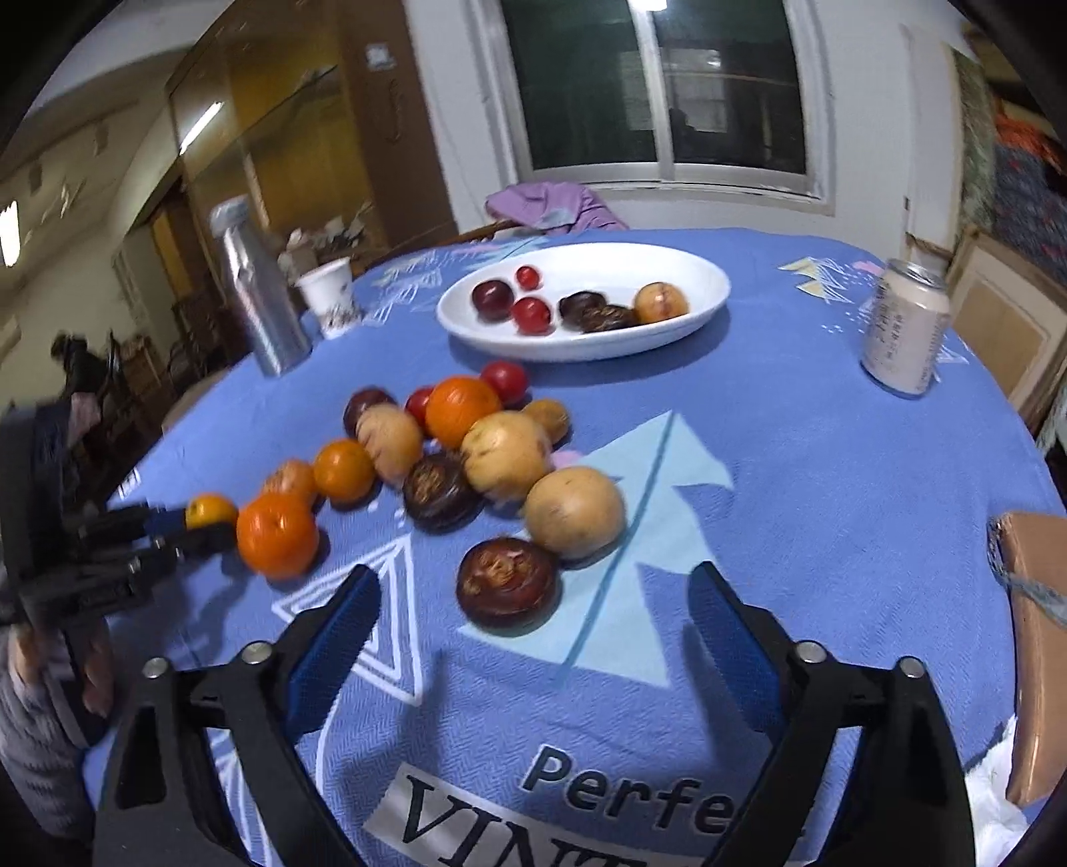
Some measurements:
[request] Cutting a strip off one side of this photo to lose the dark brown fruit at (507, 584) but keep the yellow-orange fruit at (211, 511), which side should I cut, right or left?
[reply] right
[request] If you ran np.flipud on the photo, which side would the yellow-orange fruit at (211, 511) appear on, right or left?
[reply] left
